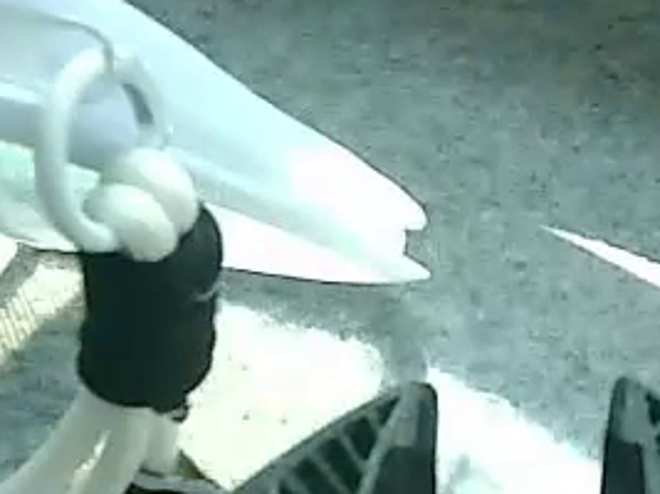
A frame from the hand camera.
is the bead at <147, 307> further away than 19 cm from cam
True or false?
false
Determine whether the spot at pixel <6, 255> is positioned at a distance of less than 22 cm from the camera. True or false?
false
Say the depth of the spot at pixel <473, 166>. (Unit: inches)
about 14.4 in
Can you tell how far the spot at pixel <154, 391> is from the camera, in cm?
about 14.5 cm
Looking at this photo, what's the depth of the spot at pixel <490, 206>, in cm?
about 35.2 cm
